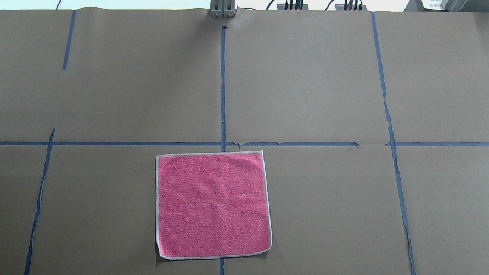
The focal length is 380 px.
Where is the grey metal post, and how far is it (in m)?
(223, 5), 0.991 m
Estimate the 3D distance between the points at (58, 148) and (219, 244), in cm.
43.8
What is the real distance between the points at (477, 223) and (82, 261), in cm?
84.7
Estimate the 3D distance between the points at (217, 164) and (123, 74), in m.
0.349
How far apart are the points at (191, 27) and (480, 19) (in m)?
0.775
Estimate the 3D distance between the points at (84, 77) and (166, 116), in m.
0.233
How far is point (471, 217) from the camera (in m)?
0.835
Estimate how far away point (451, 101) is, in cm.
94.1
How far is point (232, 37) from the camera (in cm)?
101.4
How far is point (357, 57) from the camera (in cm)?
98.9
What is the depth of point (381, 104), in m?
0.938
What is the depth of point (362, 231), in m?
0.826
